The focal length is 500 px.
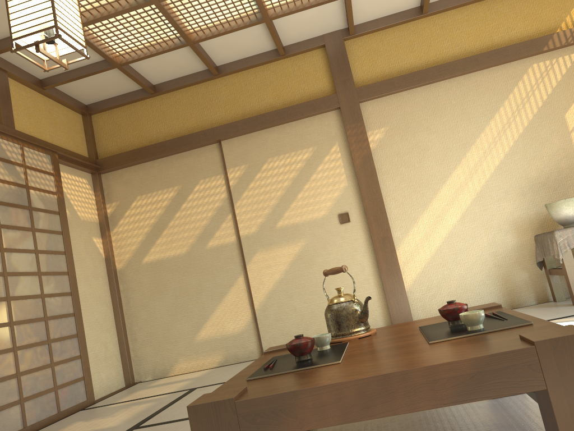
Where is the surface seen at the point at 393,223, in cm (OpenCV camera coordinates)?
(101, 8, 475)

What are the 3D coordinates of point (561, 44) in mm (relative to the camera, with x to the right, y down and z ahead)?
(2525, -1576, 4574)

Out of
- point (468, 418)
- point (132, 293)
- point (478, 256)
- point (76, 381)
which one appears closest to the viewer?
point (468, 418)

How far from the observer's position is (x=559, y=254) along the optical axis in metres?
3.82

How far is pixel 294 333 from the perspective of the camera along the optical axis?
4.81m

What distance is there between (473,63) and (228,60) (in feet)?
7.90

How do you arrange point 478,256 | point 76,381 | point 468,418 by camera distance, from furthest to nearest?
point 478,256 → point 76,381 → point 468,418

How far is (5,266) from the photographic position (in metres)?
3.63

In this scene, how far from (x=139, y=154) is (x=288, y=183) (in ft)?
5.32

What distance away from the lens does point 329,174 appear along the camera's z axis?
194 inches

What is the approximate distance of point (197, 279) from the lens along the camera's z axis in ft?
16.7

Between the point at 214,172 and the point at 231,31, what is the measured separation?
1.43 m

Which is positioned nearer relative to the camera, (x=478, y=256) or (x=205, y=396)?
(x=205, y=396)

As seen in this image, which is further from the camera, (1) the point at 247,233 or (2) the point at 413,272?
(1) the point at 247,233

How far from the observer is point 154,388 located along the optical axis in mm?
4308

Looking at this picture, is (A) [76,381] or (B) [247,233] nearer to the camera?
(A) [76,381]

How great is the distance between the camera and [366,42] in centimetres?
499

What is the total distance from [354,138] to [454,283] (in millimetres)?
1651

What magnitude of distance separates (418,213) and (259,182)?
1.59m

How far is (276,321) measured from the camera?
15.9 feet

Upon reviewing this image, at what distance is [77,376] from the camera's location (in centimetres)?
414

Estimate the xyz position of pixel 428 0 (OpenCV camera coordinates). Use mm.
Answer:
(1310, -1989, 4600)

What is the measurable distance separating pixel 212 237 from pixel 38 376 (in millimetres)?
2015
